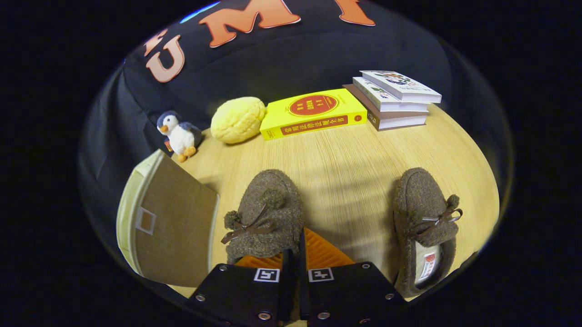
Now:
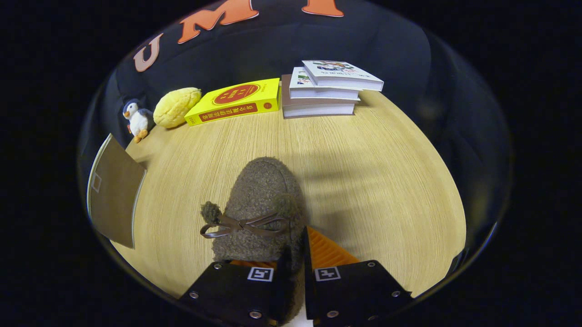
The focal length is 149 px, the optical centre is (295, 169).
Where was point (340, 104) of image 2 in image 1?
[417, 116]
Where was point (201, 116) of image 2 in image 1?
[283, 129]
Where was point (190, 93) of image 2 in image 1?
[257, 103]
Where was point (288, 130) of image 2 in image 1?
[390, 142]
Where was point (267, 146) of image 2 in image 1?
[382, 159]
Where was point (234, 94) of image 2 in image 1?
[312, 105]
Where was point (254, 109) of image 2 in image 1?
[345, 121]
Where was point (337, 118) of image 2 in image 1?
[417, 129]
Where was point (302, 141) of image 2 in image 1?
[407, 152]
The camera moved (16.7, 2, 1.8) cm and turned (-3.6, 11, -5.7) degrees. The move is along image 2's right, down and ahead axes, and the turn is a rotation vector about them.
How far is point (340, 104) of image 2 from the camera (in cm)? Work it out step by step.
Same point in image 1: (417, 116)
Lens distortion: too large to triangulate
Depth by eye: about 28.4 cm
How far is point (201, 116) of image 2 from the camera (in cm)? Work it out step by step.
Same point in image 1: (283, 129)
Lens distortion: too large to triangulate
Depth by eye: about 31.5 cm
